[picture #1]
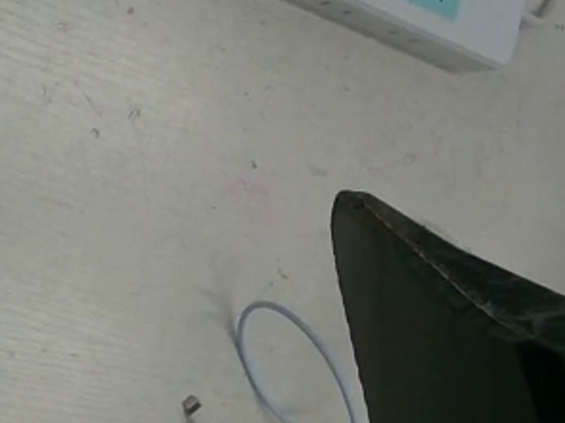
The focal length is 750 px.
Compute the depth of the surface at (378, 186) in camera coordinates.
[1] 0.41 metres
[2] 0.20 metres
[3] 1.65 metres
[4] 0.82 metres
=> 1
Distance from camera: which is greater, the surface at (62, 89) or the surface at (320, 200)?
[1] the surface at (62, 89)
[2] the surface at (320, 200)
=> 2
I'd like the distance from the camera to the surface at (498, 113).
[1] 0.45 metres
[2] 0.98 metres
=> 1
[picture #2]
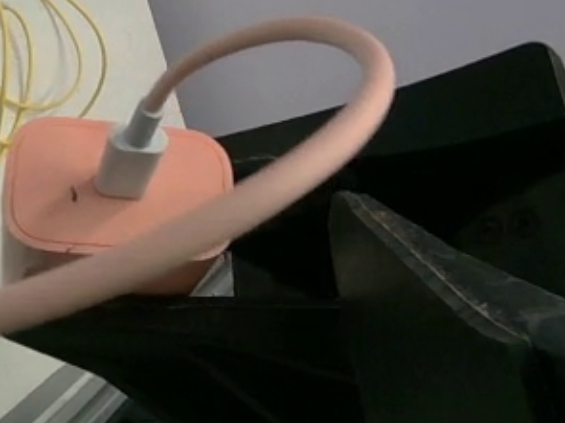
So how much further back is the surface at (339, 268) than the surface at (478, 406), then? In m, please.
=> 0.06 metres
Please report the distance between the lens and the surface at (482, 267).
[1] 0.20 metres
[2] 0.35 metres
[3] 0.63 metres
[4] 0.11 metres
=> 4
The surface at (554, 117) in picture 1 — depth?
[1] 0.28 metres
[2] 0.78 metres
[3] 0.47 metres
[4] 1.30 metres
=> 3
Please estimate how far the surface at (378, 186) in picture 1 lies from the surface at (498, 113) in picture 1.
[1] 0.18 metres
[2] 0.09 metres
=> 2
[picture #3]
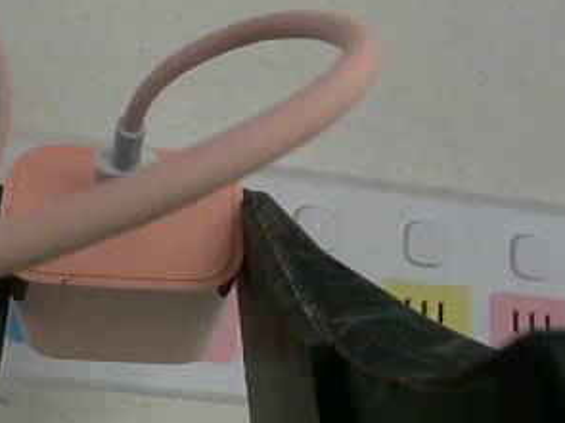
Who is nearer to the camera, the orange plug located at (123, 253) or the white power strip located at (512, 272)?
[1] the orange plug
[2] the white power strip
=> 1
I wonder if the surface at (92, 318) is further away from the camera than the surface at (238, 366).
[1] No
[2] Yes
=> 1
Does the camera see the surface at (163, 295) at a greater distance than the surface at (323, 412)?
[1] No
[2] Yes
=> 2
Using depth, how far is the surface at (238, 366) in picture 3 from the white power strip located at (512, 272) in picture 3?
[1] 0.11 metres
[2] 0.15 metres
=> 1
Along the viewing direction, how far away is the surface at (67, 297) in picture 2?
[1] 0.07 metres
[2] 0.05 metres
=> 1
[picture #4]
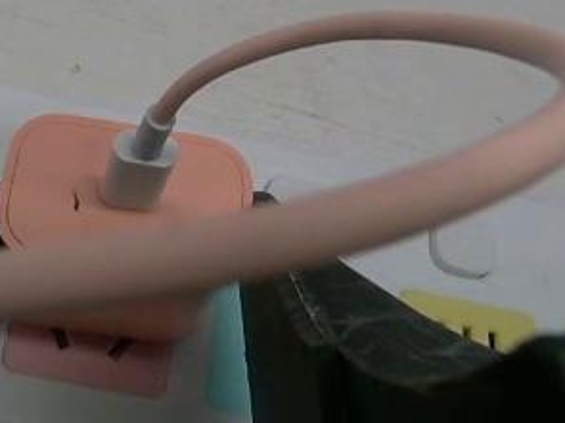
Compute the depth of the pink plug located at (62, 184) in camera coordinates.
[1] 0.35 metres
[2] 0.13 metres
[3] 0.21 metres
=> 2
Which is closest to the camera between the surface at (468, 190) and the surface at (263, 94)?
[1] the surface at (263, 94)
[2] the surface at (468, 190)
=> 2
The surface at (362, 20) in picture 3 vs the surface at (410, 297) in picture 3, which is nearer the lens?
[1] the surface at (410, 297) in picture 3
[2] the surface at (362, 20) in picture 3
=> 1
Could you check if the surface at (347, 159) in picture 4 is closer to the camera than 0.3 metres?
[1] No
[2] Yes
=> 2
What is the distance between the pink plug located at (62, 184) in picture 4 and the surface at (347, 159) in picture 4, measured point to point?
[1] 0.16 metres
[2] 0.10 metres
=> 2
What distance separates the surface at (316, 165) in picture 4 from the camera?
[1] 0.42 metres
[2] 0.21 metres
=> 2
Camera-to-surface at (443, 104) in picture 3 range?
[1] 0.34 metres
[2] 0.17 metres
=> 1
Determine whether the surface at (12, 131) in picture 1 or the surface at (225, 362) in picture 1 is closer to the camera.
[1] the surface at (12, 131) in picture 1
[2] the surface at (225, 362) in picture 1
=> 1
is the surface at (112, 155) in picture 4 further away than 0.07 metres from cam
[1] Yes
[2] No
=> 1
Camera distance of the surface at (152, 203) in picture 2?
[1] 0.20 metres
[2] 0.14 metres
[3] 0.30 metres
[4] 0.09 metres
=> 2
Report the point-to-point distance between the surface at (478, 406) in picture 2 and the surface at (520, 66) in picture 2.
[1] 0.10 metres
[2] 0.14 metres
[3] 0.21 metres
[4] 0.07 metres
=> 1
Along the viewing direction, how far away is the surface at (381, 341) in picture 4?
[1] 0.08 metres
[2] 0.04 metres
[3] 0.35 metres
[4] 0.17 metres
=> 1
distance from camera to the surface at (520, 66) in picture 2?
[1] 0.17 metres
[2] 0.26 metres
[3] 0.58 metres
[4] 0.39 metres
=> 1
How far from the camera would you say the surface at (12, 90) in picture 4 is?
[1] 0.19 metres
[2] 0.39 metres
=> 1
